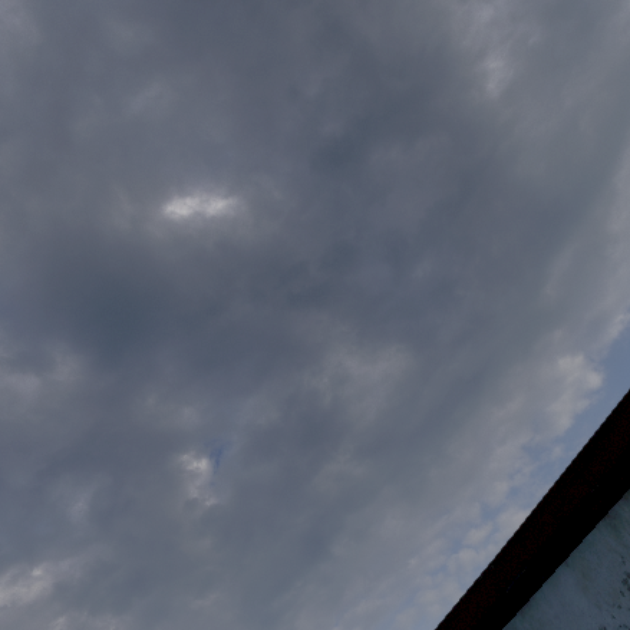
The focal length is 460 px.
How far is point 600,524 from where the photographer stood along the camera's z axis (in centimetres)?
210

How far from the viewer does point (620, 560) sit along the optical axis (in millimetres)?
1994

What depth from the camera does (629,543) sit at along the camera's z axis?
6.48ft

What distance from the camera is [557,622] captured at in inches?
86.6

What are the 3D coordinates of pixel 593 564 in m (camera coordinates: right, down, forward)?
(1.44, 1.30, 2.10)

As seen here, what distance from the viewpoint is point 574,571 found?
2.17 m

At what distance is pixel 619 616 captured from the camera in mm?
1954

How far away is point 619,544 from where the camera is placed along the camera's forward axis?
201cm

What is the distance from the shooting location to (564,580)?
7.24 ft

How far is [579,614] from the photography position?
83.2 inches
